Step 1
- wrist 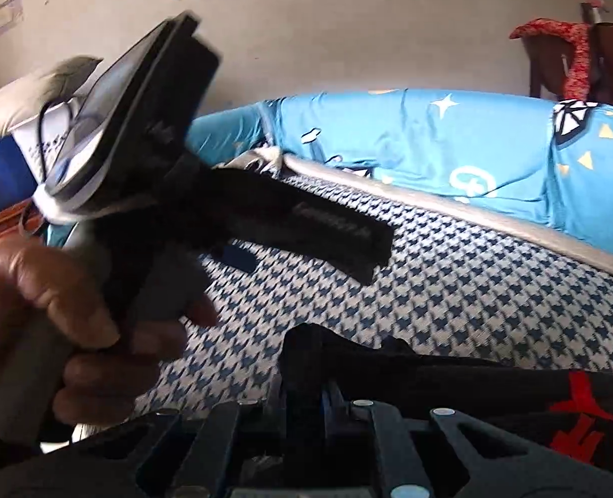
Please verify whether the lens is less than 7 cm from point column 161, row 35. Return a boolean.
False

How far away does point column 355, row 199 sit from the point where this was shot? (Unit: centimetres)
60.6 cm.

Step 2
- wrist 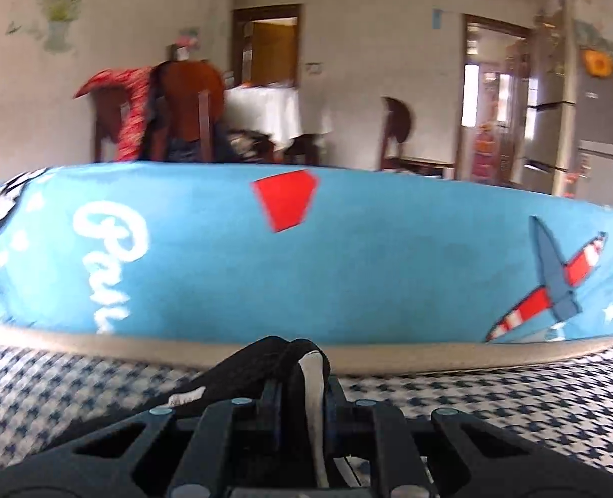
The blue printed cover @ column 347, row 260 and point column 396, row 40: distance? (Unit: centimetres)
395.7 cm.

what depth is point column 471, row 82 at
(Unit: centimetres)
354.7 cm.

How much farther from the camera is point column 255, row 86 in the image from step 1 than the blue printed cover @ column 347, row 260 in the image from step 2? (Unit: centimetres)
96.8 cm.

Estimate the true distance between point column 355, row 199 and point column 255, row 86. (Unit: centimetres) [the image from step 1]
92.7 cm.

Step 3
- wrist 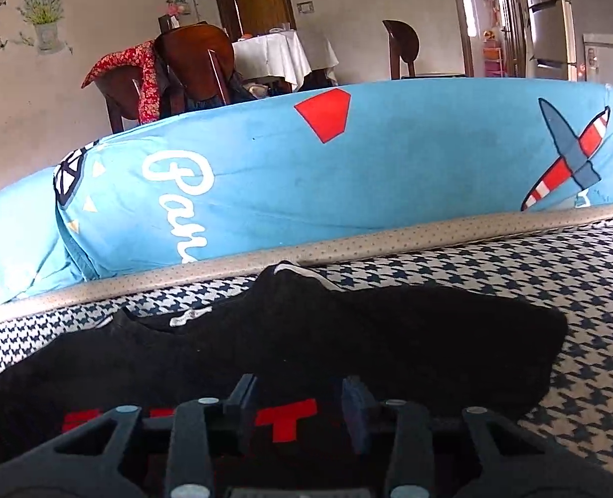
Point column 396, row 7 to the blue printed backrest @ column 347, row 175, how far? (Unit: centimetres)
380.9 cm.

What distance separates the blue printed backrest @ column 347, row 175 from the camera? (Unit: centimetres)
39.5 cm.

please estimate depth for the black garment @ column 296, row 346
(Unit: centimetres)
26.5 cm.

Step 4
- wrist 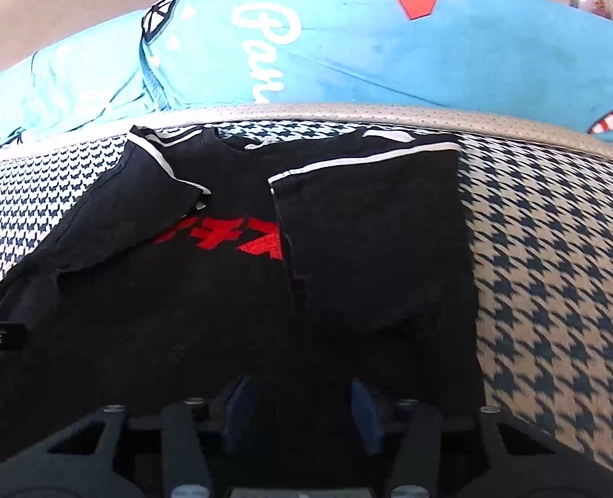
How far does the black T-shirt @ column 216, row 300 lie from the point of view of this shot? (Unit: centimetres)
22.2 cm.

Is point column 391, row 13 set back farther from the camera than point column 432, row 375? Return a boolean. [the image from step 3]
True

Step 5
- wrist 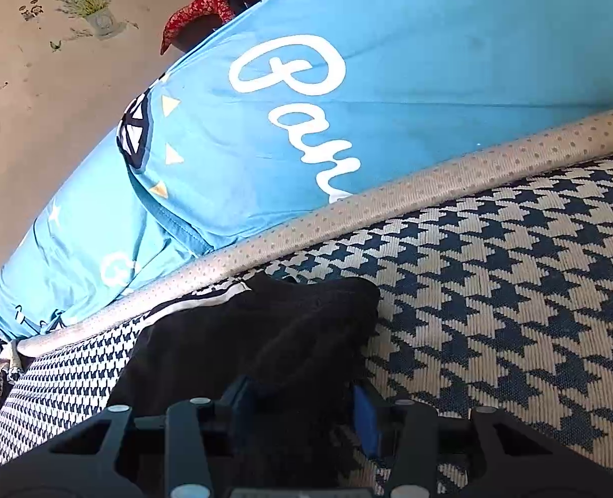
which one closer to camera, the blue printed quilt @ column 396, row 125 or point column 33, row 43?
The blue printed quilt @ column 396, row 125.

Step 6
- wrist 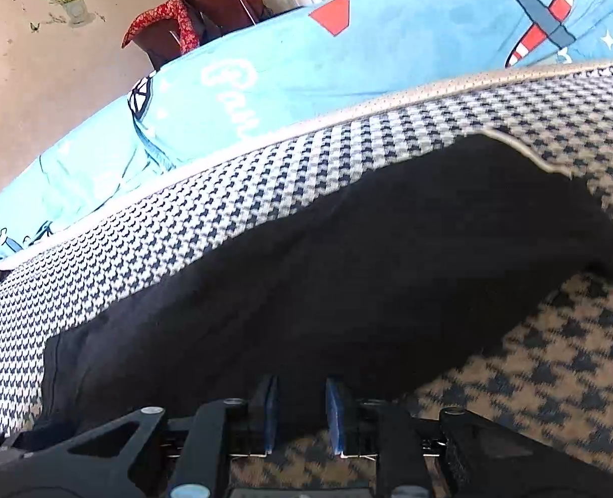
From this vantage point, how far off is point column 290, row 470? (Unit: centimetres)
17.1 cm.

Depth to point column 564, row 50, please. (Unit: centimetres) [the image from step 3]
138.9 cm.

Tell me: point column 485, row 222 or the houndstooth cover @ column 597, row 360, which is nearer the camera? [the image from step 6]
The houndstooth cover @ column 597, row 360.

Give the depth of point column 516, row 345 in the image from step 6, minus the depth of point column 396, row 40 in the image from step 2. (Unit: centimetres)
-328.4 cm.

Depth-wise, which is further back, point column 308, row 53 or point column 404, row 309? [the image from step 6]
Point column 308, row 53.

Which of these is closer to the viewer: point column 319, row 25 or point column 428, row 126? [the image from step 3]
Point column 428, row 126.

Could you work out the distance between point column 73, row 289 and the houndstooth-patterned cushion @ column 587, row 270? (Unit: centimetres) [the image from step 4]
37.3 cm.

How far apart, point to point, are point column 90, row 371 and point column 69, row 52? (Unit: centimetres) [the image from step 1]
145.6 cm.

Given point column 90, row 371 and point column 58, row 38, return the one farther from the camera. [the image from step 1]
Point column 58, row 38.

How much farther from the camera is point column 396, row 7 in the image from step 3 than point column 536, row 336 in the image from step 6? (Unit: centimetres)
301.5 cm.

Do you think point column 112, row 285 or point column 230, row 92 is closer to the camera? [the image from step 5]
Point column 230, row 92.

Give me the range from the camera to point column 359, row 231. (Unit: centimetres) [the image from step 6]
26.2 cm.

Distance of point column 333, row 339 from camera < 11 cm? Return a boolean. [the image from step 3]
False

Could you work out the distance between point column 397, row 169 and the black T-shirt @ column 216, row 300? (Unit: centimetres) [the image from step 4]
16.2 cm.

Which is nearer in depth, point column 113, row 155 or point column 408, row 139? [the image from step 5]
Point column 408, row 139.

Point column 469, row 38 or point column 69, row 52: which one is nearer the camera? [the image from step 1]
Point column 69, row 52.

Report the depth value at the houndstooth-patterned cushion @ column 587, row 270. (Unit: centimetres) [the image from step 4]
20.5 cm.

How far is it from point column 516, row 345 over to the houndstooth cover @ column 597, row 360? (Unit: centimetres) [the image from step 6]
4.9 cm.

